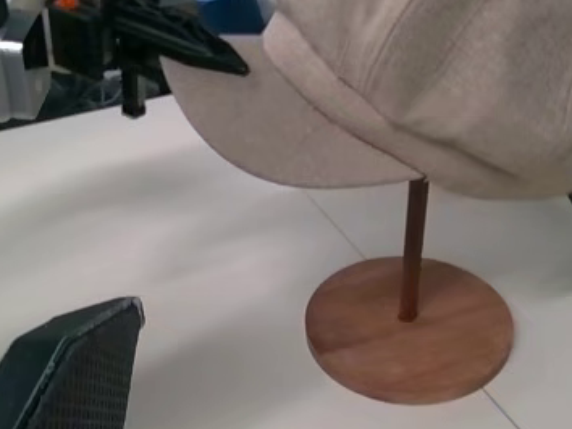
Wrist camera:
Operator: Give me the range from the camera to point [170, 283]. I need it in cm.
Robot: The camera is 49.2 cm from point [170, 283].
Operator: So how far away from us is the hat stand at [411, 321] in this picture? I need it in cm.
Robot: I'd estimate 42.8 cm.
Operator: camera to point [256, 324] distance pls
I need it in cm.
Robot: It's about 44.7 cm away.
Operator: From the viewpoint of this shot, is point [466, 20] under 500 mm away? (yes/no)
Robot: yes
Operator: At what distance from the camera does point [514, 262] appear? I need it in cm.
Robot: Somewhere near 49.2 cm.
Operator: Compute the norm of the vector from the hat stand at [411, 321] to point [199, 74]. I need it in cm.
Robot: The distance is about 21.3 cm.
